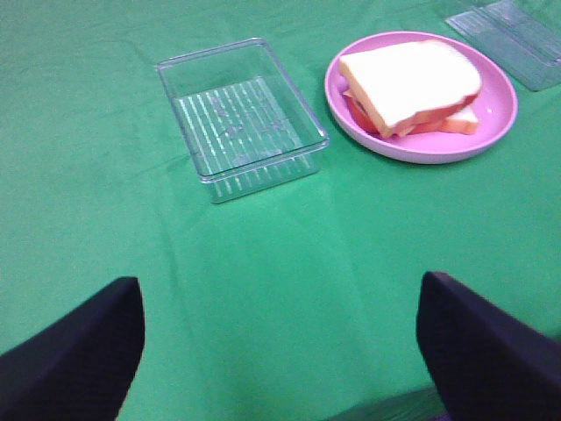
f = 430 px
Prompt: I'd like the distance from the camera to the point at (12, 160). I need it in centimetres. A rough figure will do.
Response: about 47 centimetres

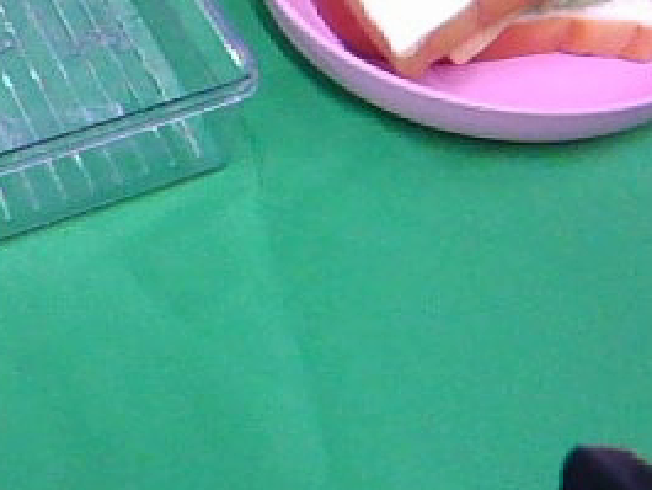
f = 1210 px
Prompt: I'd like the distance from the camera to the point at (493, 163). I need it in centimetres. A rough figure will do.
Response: about 47 centimetres

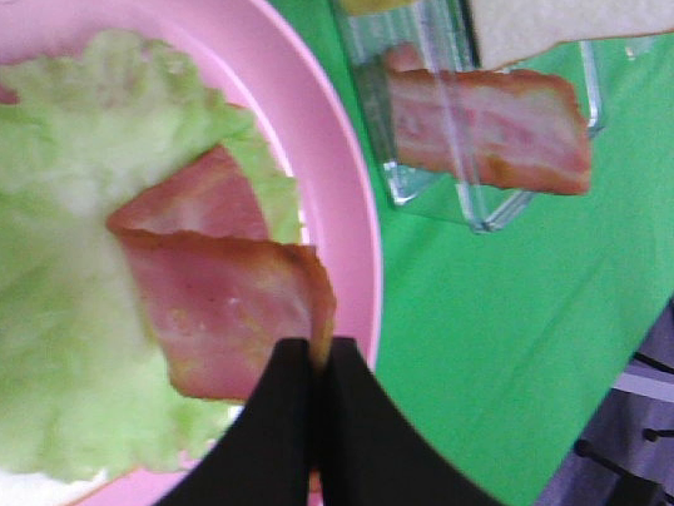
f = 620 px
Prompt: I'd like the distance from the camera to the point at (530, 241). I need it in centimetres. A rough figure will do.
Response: about 38 centimetres

